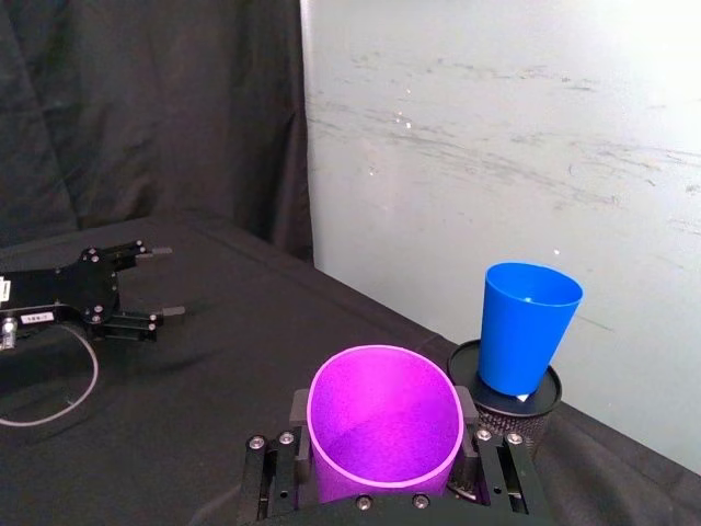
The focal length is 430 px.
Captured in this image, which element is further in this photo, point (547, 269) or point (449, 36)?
point (449, 36)

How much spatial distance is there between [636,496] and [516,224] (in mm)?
438

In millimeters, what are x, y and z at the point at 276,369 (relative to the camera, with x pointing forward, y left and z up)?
(460, 78, -113)

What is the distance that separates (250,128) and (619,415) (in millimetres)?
847

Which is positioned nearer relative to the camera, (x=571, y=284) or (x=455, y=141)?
(x=571, y=284)

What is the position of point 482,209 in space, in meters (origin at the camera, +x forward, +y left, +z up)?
(0.739, -0.227, 0.092)

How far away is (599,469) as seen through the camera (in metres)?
0.36

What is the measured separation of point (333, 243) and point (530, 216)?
50.9 centimetres

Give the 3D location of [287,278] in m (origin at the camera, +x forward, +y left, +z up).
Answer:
(0.633, 0.091, -0.022)

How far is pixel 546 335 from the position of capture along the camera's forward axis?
0.903 feet

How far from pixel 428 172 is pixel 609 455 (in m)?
0.55

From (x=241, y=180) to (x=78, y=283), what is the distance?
1.922 ft

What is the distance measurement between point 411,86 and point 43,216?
0.66 meters

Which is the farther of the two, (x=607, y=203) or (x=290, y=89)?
(x=290, y=89)

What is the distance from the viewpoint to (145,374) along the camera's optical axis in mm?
442

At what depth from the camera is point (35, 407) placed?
0.39m

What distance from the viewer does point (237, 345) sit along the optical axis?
493mm

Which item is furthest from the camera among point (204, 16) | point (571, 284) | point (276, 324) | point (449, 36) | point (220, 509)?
point (204, 16)

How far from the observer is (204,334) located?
506 millimetres

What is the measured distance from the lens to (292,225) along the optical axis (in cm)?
103.1

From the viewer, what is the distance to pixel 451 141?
2.441 ft

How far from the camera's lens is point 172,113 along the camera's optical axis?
2.578 feet

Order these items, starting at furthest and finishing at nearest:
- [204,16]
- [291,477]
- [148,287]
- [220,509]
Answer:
[204,16] > [148,287] > [220,509] > [291,477]
